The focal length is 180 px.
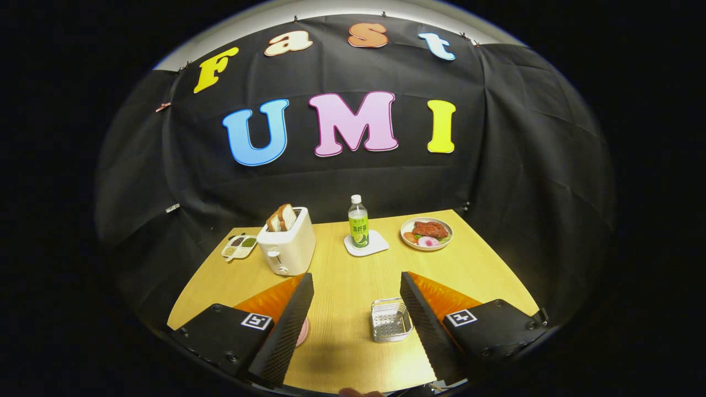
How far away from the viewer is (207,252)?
2.610ft

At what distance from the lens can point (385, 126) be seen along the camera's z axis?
24.93 inches

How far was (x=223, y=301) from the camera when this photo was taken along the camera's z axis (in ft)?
1.223

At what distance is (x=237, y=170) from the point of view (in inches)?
25.82

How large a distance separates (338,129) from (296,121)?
0.169m

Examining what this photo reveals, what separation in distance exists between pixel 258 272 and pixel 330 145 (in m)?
0.596

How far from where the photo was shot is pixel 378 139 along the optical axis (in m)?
0.658

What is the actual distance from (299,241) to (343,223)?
33.6cm

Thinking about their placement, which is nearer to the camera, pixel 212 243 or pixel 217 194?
pixel 217 194

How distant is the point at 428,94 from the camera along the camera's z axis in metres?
0.579

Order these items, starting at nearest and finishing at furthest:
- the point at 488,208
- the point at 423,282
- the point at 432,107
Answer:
the point at 423,282, the point at 432,107, the point at 488,208

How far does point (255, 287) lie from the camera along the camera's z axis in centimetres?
45.4

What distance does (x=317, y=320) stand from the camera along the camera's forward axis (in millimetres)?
350

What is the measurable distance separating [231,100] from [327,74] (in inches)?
16.59

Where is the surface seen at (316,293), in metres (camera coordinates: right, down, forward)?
(-0.113, 0.278, 0.441)

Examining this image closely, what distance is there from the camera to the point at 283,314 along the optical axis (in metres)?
0.077

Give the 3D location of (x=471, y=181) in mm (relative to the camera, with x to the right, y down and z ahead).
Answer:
(596, -146, 806)

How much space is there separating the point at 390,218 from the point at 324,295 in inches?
19.63

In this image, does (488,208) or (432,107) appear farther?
(488,208)

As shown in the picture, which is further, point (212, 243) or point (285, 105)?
point (212, 243)

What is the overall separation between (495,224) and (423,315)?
3.128ft

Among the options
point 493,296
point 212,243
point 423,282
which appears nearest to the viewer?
point 423,282

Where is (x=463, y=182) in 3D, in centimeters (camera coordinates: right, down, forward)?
(53.7, -13.5, 80.3)
